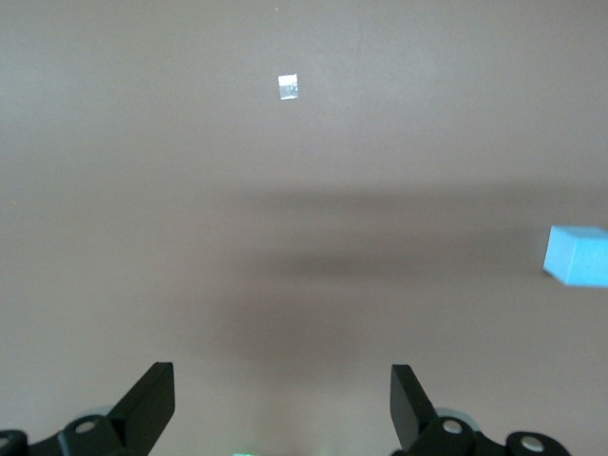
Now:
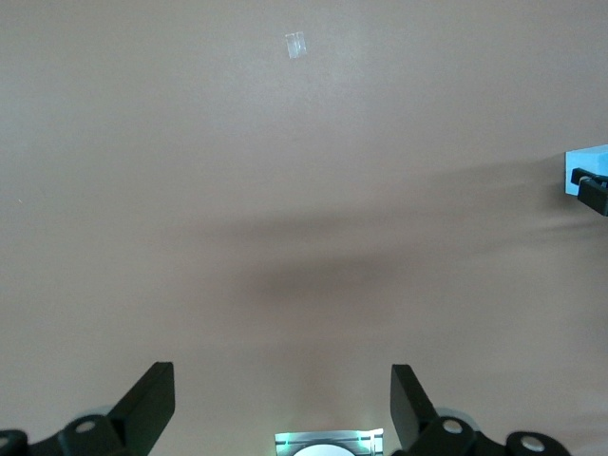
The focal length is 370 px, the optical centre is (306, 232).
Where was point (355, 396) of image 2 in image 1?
[314, 431]
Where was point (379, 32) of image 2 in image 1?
[373, 83]
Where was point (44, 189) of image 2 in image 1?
[36, 195]
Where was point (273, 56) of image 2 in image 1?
[264, 95]
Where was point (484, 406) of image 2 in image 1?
out of view
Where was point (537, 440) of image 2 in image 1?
on the gripper
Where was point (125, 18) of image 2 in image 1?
[124, 43]
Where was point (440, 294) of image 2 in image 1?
[409, 348]
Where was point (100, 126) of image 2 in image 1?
[92, 143]
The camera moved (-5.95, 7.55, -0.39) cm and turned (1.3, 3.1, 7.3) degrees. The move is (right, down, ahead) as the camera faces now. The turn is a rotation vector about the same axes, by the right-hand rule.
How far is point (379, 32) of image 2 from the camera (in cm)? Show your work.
In image 1: (373, 83)
Lens distortion: small
Corrected for the turn = (373, 83) rotated by (-1.3, -3.1, -7.3) degrees = (333, 88)
Disparity in y = 88 - 32 = 56 px
Pixels from centre = 88 - 232 = -144 px
Depth = (focal length * move down - pixels from centre * move ahead) / disparity = (370 * 7.55 - (-144) * (-0.39)) / 56 = (2793.5 - 56.16) / 56 = 2737.34 / 56 = 48.9 cm
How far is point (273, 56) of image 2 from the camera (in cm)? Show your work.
In image 1: (264, 95)
Lens distortion: small
Corrected for the turn = (264, 95) rotated by (-1.3, -3.1, -7.3) degrees = (227, 111)
Disparity in y = 111 - 56 = 55 px
Pixels from centre = 111 - 232 = -121 px
Depth = (focal length * move down - pixels from centre * move ahead) / disparity = (370 * 7.55 - (-121) * (-0.39)) / 55 = (2793.5 - 47.19) / 55 = 2746.31 / 55 = 49.9 cm
